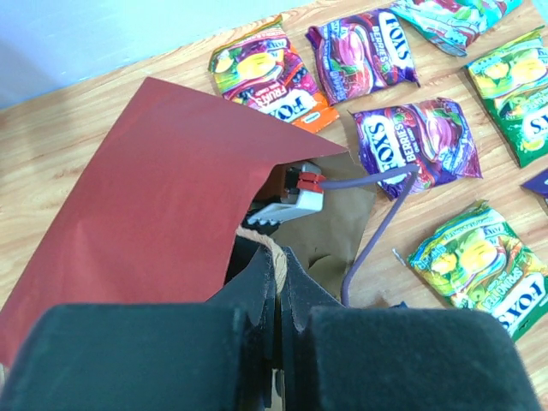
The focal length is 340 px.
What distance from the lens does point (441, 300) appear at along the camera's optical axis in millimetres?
421

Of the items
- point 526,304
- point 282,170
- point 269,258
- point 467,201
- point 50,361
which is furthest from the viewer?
point 467,201

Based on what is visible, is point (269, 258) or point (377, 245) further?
point (377, 245)

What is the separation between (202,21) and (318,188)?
34.2 cm

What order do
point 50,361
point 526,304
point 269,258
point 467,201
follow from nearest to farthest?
point 50,361 < point 269,258 < point 526,304 < point 467,201

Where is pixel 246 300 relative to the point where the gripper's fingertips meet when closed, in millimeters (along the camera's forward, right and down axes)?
(-66, -8, 4)

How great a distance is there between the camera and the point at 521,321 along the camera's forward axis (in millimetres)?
397

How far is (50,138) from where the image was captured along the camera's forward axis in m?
0.471

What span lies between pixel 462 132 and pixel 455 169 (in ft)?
0.166

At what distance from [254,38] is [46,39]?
26.1cm

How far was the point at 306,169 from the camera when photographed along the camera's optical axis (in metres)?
0.306

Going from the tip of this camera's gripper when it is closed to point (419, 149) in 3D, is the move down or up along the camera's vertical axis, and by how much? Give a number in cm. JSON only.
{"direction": "up", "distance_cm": 9.6}

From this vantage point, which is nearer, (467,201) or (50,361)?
(50,361)

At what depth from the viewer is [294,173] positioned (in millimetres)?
301

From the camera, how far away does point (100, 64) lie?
0.478m

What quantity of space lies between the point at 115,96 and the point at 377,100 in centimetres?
38.3

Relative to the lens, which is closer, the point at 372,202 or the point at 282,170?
the point at 282,170

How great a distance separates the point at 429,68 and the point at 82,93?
516mm

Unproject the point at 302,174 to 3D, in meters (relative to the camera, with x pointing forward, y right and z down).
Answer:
(0.292, 0.020, -0.030)

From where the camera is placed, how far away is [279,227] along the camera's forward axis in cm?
39.3

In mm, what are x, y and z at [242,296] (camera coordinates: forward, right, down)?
(86, -9, 23)

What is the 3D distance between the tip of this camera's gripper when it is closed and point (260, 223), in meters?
0.177

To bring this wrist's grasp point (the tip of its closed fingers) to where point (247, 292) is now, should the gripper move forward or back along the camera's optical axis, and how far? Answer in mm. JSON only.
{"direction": "back", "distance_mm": 61}

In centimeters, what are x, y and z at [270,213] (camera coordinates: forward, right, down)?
(31.8, -0.9, 0.5)

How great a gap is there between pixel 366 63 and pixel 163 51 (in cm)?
30.1

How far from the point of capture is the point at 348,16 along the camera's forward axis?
1.565 feet

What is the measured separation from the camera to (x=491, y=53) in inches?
18.65
